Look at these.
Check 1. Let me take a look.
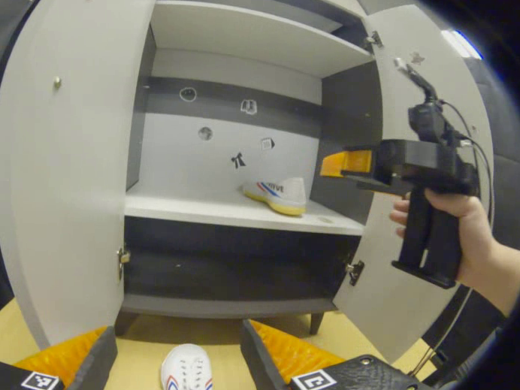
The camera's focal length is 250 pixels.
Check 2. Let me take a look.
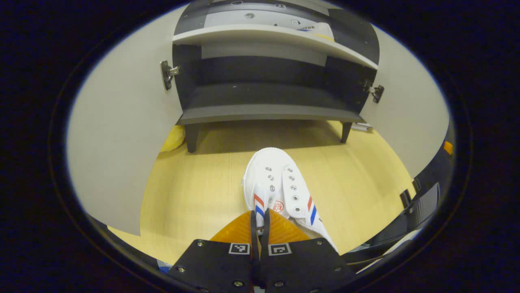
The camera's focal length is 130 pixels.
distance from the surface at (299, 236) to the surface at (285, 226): 1.6cm.
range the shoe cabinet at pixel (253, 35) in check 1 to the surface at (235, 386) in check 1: 87.7cm.
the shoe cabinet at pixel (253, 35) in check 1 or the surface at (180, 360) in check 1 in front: The surface at (180, 360) in check 1.
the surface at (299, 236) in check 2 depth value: 6.9cm.
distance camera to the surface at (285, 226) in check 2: 8.3cm.
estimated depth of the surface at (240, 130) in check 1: 62.9cm.
